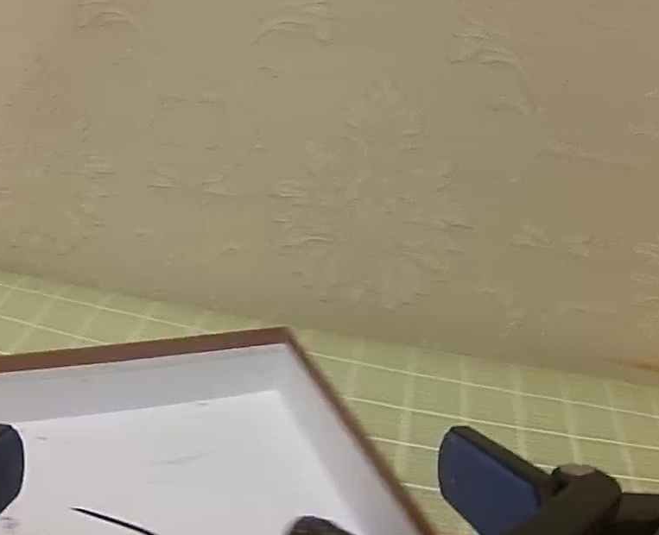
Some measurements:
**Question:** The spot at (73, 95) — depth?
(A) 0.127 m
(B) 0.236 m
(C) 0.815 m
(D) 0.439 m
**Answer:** D

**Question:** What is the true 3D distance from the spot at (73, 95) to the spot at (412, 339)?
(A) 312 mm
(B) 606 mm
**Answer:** A

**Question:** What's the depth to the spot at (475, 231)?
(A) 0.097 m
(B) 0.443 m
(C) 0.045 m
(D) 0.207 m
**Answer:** B

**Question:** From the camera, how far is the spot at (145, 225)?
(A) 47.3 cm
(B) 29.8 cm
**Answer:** A

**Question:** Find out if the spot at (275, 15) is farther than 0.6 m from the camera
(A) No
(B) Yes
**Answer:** A

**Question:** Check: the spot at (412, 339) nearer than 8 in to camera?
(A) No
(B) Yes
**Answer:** A

